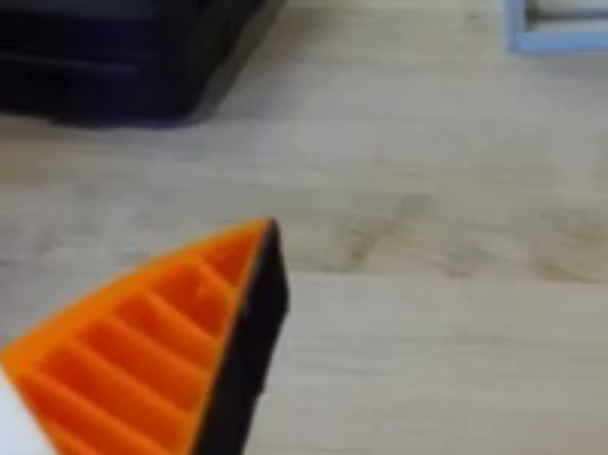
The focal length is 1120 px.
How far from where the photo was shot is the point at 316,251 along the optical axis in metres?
0.422

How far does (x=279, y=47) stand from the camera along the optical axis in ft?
1.736

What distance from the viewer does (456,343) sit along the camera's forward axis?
37.8cm

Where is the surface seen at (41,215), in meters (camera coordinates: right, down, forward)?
(-0.098, -0.005, 0.459)

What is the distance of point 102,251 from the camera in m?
0.438

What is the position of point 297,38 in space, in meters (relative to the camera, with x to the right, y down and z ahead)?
(-0.002, -0.089, 0.532)

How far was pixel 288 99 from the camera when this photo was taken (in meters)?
0.497

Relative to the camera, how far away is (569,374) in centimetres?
36.0

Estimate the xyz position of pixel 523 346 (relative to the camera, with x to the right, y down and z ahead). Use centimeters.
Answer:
(7.4, 4.0, 37.2)

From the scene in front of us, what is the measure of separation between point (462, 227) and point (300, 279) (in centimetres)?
6.3

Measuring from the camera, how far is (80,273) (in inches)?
16.97

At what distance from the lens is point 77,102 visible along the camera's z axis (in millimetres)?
492

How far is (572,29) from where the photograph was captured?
19.26 inches
